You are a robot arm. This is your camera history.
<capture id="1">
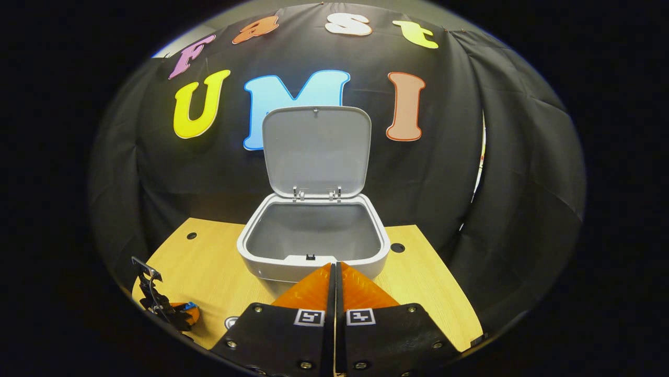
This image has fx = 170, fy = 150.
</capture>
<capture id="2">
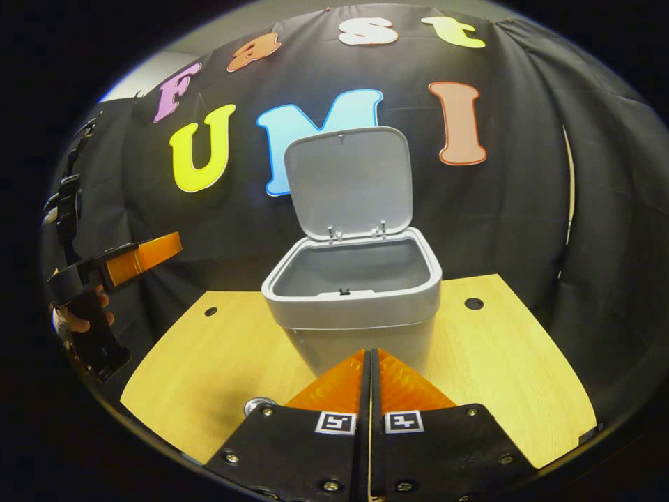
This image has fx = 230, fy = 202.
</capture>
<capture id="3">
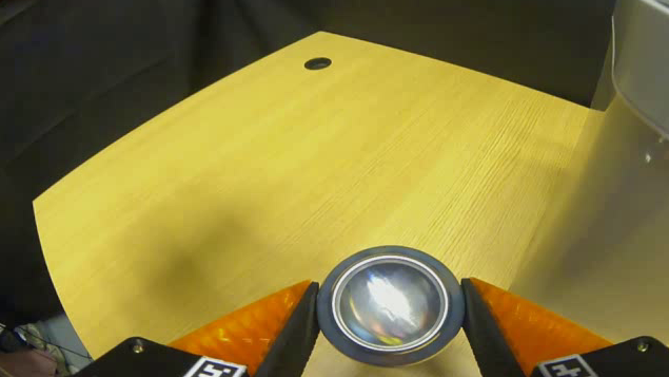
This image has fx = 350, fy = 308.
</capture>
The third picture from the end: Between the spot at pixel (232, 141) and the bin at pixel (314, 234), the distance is 17.0 inches.
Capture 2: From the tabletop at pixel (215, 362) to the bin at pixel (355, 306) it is 18.6 inches.
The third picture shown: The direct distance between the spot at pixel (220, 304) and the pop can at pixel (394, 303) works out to 8.8 inches.
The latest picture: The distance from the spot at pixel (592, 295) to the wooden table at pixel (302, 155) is 13.8 inches.
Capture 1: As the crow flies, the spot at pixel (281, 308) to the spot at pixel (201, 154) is 25.6 inches.
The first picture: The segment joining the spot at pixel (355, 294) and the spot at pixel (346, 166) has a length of 9.4 inches.
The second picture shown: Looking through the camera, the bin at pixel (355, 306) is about 7.6 inches away.
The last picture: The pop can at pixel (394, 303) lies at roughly 5.1 inches from the camera.
